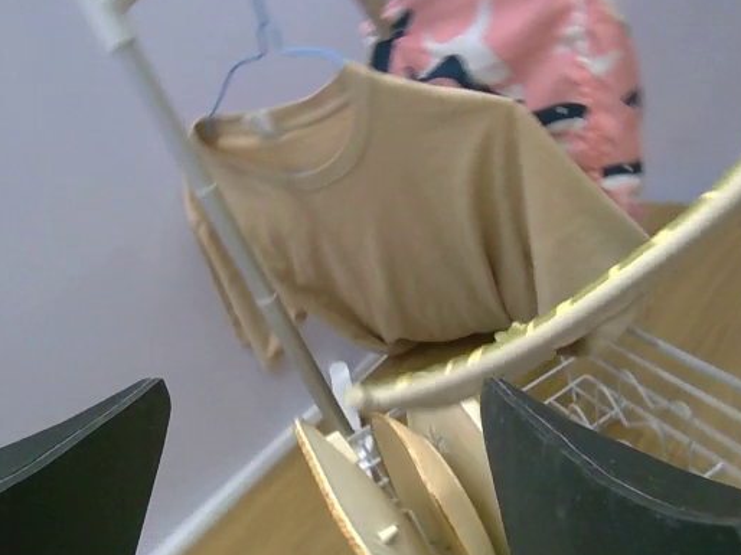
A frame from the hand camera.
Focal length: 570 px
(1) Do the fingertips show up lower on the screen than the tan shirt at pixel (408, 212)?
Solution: Yes
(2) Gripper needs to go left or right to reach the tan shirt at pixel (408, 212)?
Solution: Right
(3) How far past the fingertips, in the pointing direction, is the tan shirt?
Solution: 360 mm
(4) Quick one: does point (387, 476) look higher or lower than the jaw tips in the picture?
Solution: Lower
